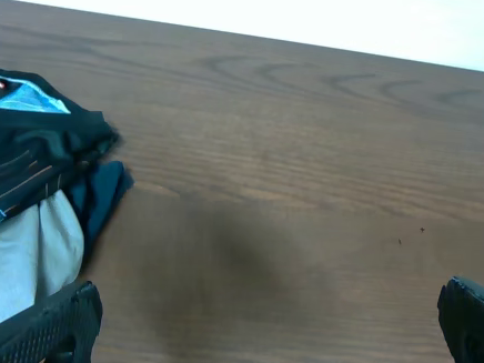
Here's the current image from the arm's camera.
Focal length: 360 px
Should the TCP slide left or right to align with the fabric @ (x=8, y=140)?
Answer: left
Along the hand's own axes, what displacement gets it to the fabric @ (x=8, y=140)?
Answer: 0.223 m to the left, 0.039 m down and 0.213 m forward
